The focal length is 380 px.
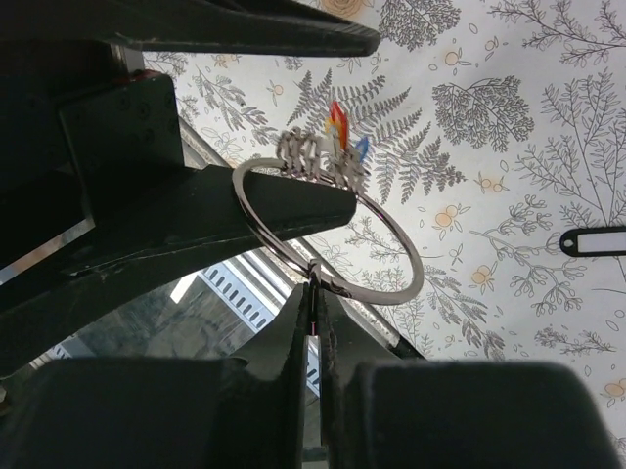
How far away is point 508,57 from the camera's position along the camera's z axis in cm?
26.2

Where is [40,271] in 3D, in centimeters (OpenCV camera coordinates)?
(-7.8, 0.9, 10.8)

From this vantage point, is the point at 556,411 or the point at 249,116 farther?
the point at 249,116

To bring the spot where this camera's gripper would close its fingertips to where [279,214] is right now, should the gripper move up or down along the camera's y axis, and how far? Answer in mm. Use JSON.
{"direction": "up", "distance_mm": 27}

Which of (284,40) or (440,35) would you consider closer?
(284,40)

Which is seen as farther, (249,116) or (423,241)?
(249,116)

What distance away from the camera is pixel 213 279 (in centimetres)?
43.7

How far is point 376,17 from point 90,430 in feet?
1.05

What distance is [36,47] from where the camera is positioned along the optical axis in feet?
0.33

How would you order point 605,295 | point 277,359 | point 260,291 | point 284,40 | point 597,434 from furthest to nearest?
point 260,291 > point 605,295 > point 284,40 > point 277,359 > point 597,434

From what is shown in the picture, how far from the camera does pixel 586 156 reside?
0.864ft

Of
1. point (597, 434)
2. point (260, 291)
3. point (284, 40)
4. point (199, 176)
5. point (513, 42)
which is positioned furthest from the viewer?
point (260, 291)

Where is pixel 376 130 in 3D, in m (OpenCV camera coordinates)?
(0.049, -0.089, 0.313)

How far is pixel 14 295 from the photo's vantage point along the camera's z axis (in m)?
0.10

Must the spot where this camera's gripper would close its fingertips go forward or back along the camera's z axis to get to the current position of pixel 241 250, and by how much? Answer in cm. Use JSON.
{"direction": "back", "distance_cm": 1.9}

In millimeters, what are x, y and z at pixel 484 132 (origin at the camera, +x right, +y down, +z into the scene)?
(125, -79, 283)

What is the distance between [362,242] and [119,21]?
287mm

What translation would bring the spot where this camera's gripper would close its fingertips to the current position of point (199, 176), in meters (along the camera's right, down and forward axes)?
(-0.046, -0.044, 0.004)

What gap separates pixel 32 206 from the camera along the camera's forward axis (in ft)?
0.41

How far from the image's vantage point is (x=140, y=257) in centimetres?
11.6

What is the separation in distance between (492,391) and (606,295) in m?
0.33

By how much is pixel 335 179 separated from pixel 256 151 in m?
0.22

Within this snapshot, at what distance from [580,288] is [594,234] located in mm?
46

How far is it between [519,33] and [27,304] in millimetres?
306

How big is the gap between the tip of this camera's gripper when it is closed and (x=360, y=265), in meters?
0.21

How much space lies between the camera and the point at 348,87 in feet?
1.02

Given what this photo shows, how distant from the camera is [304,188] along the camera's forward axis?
0.492ft
